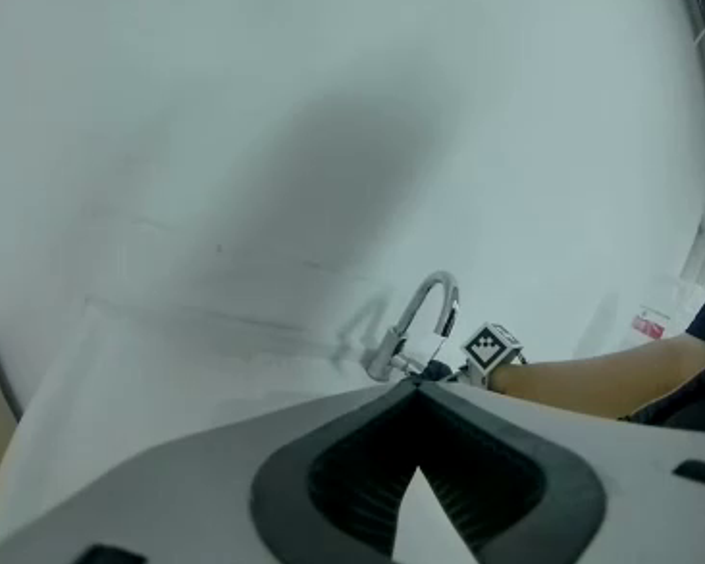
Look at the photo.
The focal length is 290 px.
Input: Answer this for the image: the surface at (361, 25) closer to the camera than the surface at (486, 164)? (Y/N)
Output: Y.
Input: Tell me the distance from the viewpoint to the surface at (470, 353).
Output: About 458 millimeters.
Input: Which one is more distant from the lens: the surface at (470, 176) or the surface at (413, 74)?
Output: The surface at (470, 176).
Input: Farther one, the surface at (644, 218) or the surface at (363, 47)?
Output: The surface at (644, 218).
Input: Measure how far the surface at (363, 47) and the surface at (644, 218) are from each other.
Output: About 1340 millimeters.
